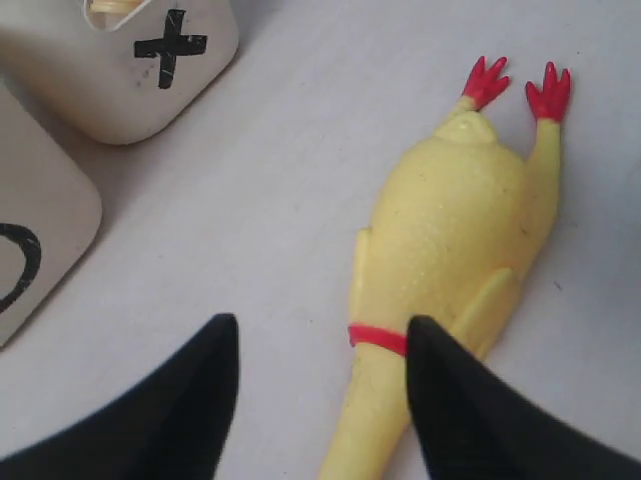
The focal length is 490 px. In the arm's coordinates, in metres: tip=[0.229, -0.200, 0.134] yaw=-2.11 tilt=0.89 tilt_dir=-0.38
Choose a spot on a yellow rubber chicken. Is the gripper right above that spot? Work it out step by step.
Yellow rubber chicken: pixel (464, 215)
Where the gripper would land: (369, 414)
Offset right in the picture ~ 0.048 m
Offset up in the picture ~ 0.080 m
Picture right, in the arm's axes = (cos(yaw), sin(yaw)) = (cos(-2.11), sin(-2.11)) = (-0.513, -0.858)
Picture up, in the arm's axes = (-sin(yaw), cos(yaw)) = (0.858, -0.513)
Move = offset right * picture right + offset up * picture up = 0.048 * (-0.513, -0.858) + 0.080 * (0.858, -0.513) = (0.044, -0.082) m
Target = tip + move = (0.229, -0.200) + (0.044, -0.082) = (0.273, -0.282) m
Distance to move = sqrt(0.044**2 + (-0.082)**2) = 0.093 m
Lined up (within 0.02 m)? 0.093 >= 0.02, so no
